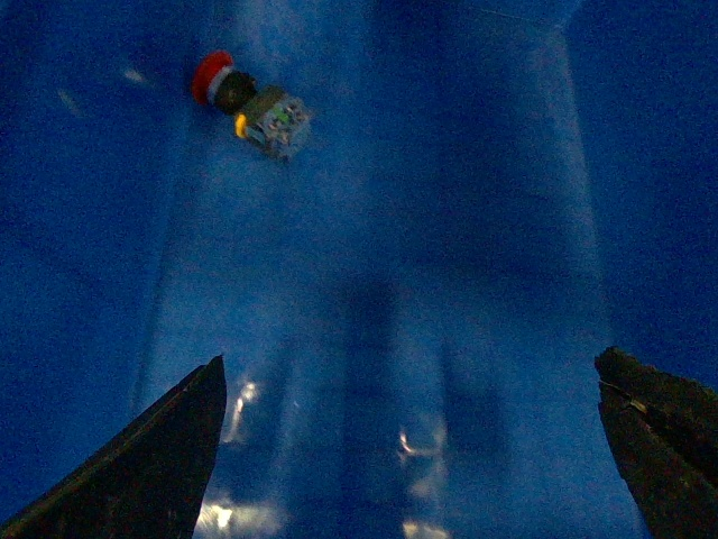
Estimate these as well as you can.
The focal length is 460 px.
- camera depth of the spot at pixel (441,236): 32.6 cm
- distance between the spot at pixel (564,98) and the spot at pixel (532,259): 15.8 cm
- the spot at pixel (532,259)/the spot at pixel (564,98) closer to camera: the spot at pixel (532,259)
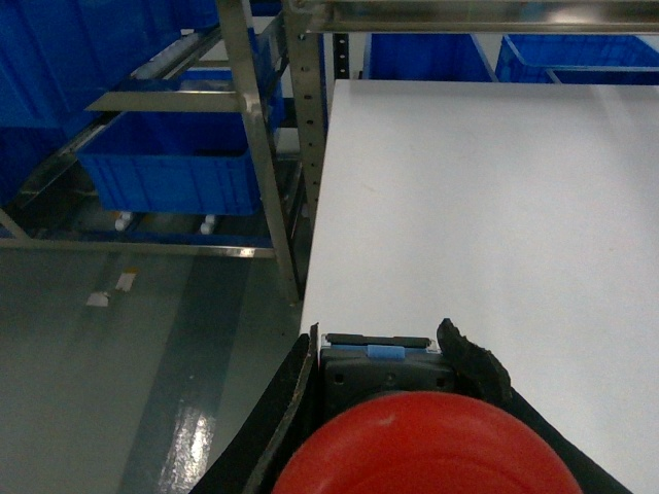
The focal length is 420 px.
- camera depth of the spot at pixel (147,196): 108.5 cm
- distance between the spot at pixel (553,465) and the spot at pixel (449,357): 2.5 cm
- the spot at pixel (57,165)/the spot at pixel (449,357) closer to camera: the spot at pixel (449,357)
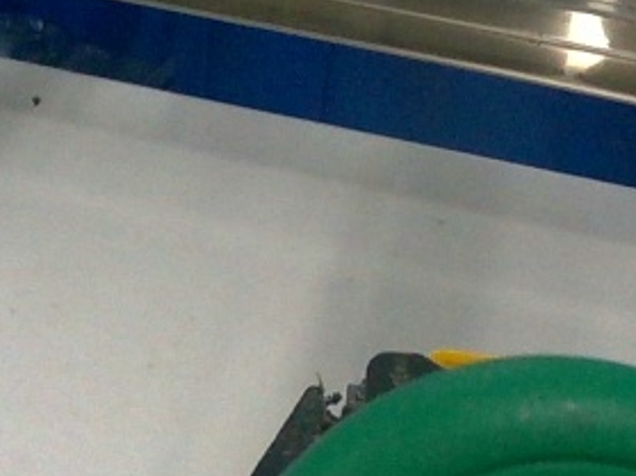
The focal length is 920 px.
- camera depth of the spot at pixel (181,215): 40.1 cm
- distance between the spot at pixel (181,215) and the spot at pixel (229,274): 4.0 cm
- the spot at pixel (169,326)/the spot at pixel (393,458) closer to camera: the spot at pixel (393,458)
